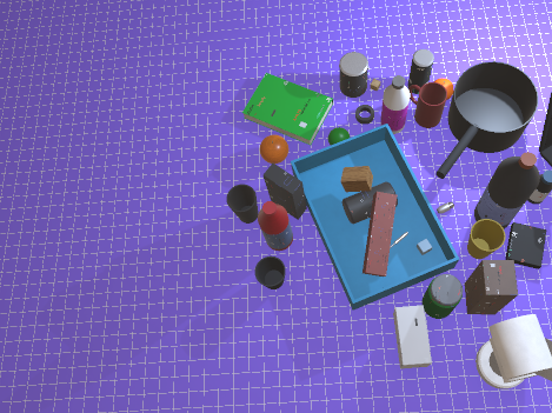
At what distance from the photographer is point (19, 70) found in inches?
68.00

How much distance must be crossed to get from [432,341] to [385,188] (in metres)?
0.367

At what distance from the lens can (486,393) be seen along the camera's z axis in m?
1.268

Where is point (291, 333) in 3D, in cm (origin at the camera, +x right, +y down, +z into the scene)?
(3.6, 29.3, 136.4)

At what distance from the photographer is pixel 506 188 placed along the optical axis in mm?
1184

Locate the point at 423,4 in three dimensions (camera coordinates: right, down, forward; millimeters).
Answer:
(421, -580, 1659)

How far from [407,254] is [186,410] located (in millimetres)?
617

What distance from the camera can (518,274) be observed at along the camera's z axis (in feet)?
4.436

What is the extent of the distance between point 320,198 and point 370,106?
28.4cm

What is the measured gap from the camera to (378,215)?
4.402 feet

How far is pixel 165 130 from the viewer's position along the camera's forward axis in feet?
5.250

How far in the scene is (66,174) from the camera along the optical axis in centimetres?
158.3

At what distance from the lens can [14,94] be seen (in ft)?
5.567

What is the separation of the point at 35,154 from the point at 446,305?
3.713ft
